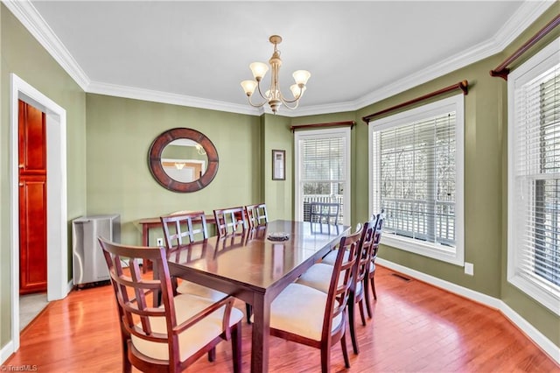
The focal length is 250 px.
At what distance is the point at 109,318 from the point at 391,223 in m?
3.60

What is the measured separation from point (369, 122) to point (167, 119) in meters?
3.17

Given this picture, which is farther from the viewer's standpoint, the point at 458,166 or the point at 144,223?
the point at 144,223

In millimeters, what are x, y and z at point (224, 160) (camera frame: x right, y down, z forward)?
(-960, -446, 4316)

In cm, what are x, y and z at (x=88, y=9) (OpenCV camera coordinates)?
(-152, -141, 199)

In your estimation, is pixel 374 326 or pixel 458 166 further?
pixel 458 166

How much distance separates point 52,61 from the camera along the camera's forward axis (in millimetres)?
2449

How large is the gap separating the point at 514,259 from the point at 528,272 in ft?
0.50

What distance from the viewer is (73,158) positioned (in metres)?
3.02

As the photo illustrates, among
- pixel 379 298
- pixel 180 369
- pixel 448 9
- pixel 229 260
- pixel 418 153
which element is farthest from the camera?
pixel 418 153

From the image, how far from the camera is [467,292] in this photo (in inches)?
106

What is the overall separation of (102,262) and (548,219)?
439 cm

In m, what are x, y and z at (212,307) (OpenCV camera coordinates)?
(-0.35, 0.62, 1.28)

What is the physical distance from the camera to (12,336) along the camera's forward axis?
1.83m

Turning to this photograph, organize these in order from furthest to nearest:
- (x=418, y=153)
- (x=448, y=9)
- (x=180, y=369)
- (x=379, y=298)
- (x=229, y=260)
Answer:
(x=418, y=153)
(x=379, y=298)
(x=448, y=9)
(x=229, y=260)
(x=180, y=369)

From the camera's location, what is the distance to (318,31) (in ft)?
7.41

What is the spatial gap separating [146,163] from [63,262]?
161cm

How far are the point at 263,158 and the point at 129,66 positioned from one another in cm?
231

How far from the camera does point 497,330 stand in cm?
211

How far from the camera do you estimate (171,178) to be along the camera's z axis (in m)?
3.90

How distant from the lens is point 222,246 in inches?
79.7

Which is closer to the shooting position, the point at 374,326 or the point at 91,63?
the point at 374,326

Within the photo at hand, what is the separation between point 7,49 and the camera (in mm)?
1796
